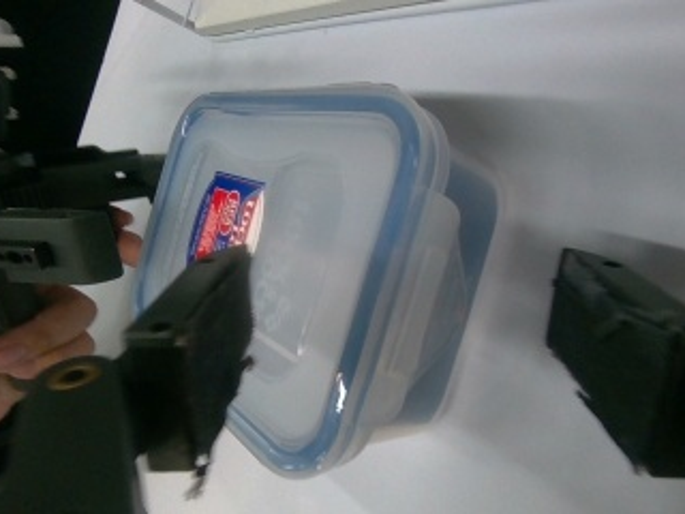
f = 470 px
Estimate the true distance between the point at (668, 127) and the point at (290, 422). (Unit: millimetres) Just the number.

112

Estimate the true distance between the point at (536, 125) and the point at (379, 144). (Unit: millimetres) Just the number.

56

Estimate the true distance between the point at (41, 273) and the point at (412, 281). (Unit: millimetres) Just the number.

122

Tell me how far into the scene the point at (379, 144) sits, measured from the camera. (Unit: millimetres) Just the number.

101

